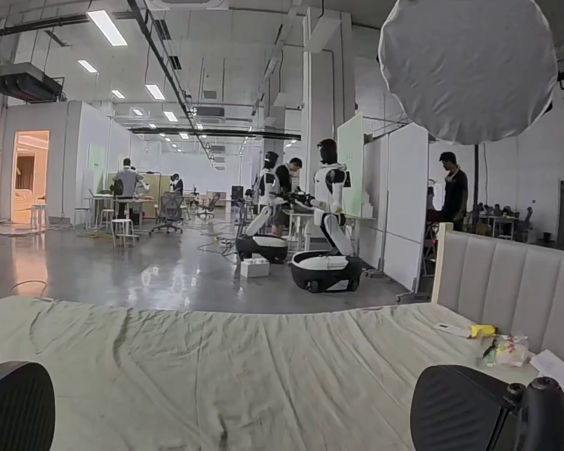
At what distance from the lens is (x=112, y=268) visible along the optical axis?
3519mm

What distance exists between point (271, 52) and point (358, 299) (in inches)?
261.85

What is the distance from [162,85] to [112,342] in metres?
7.718

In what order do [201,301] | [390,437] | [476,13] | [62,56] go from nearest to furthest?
[390,437] → [476,13] → [201,301] → [62,56]

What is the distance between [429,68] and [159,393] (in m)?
1.554

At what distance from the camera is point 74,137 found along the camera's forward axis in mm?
5864

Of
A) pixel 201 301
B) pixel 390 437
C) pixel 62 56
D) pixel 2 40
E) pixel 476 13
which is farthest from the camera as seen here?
pixel 62 56

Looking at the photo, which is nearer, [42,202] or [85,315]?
[85,315]

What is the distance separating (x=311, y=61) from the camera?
6.045m

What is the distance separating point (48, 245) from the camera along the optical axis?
4.204m

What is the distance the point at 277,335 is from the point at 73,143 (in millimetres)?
6983

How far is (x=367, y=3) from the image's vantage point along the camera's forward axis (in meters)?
5.383

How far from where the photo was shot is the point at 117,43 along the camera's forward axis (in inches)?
161.12

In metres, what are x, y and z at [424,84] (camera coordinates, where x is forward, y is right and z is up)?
(1.294, 0.673, 0.628)

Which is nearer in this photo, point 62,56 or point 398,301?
point 398,301

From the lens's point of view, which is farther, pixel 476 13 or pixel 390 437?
pixel 476 13

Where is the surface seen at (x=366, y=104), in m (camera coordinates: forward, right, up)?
(6.769, 1.977, 2.683)

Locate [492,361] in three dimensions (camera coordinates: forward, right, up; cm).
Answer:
(82.8, 68.2, -42.9)

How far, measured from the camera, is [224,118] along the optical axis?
740.2cm

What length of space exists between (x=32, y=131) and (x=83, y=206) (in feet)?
7.361

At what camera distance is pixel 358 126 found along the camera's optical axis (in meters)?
4.305

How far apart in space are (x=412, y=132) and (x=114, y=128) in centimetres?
668.9

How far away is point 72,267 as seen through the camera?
330.8 cm
